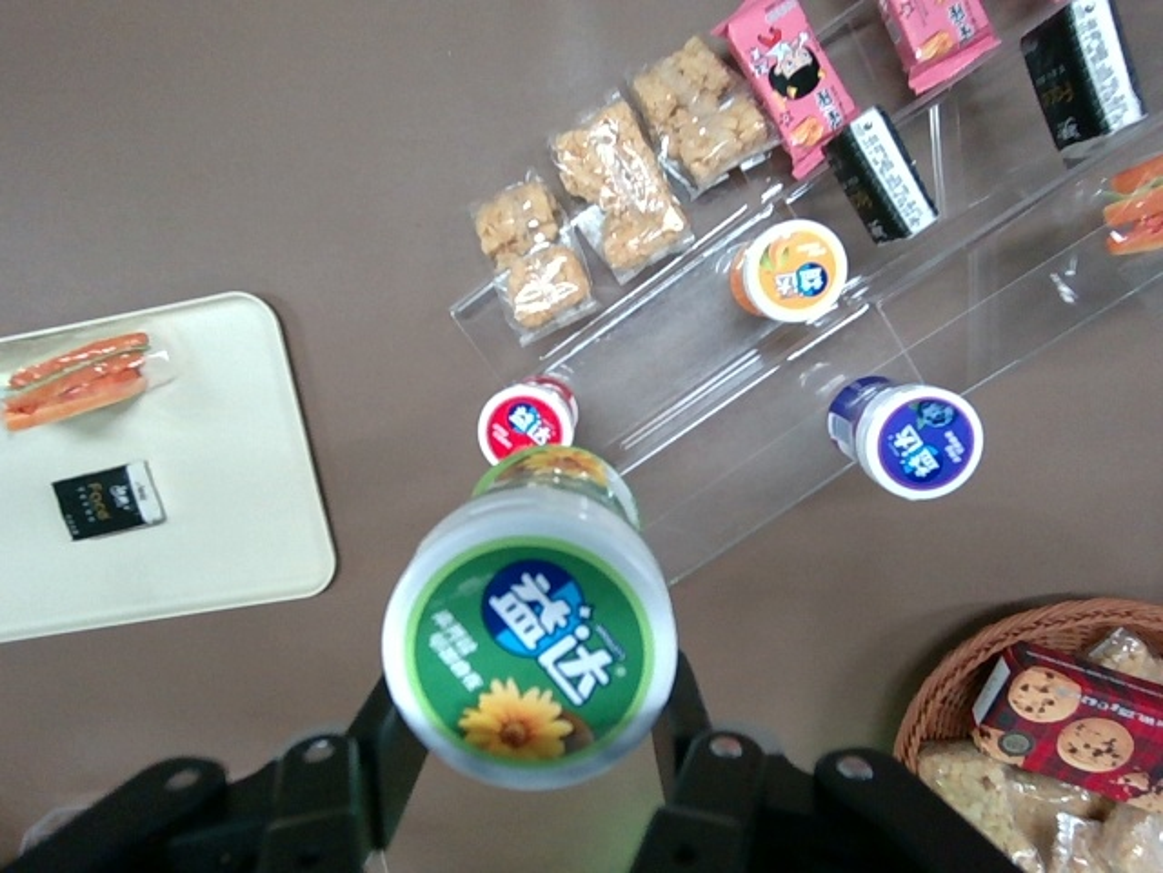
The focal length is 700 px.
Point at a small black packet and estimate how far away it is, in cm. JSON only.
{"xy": [869, 162], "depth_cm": 39.4}
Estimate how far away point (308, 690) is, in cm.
63.5
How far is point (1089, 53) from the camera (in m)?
0.377
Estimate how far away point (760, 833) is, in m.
0.089
